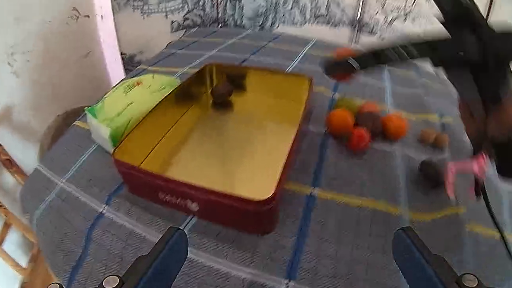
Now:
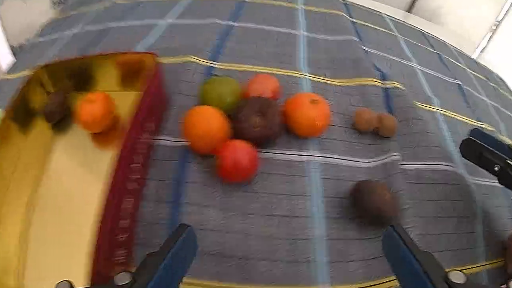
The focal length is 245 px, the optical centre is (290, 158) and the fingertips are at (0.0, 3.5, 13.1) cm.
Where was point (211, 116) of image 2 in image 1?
[346, 115]
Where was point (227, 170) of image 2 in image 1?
[353, 145]
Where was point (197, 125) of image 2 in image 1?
[338, 119]
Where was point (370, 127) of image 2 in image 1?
[430, 141]
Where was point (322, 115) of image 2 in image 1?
[405, 128]
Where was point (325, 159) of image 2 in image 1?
[404, 152]
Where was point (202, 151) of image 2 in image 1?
[337, 134]
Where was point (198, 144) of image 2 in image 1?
[336, 129]
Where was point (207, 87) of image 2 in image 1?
[340, 102]
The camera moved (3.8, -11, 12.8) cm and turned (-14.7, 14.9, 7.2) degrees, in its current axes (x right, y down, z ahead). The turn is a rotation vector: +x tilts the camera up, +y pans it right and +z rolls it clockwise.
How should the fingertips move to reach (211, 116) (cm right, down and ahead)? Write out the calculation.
Match in image 1: (346, 115)
Lens distortion: small
Without the rotation = (346, 115) rotated by (14.7, -14.9, -7.2) degrees = (273, 44)
Shift in y = 44 - 116 = -72 px
Pixels from centre = 44 - 158 = -114 px
Depth = (focal length * move down - pixels from centre * move ahead) / shift = (245 * (-11) - (-114) * 12.8) / (-72) = (-2695 - (-1459.2)) / (-72) = -1235.8 / (-72) = 17.2 cm
Right of the camera: about -5.9 cm
Down from the camera: about -3.1 cm
From the fingertips = (right, down, depth) - fingertips = (-5.9, -3.1, 17.2) - (0.0, 3.5, 13.1) = (-5.9, -6.6, 4.1) cm
Would closing now pinch that exact spot? no
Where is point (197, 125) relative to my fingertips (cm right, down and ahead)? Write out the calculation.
Match in image 1: (338, 119)
Lens distortion: small
Without the rotation = (338, 119) rotated by (14.7, -14.9, -7.2) degrees = (265, 49)
Shift in y = 49 - 125 = -76 px
Pixels from centre = 49 - 158 = -109 px
Depth = (focal length * move down - pixels from centre * move ahead) / shift = (245 * (-11) - (-109) * 12.8) / (-76) = (-2695 - (-1395.2)) / (-76) = -1299.8 / (-76) = 17.1 cm
Right of the camera: about -6.9 cm
Down from the camera: about -2.4 cm
From the fingertips = (right, down, depth) - fingertips = (-6.9, -2.4, 17.1) - (0.0, 3.5, 13.1) = (-6.9, -5.9, 4.0) cm
Would closing now pinch that exact spot? no
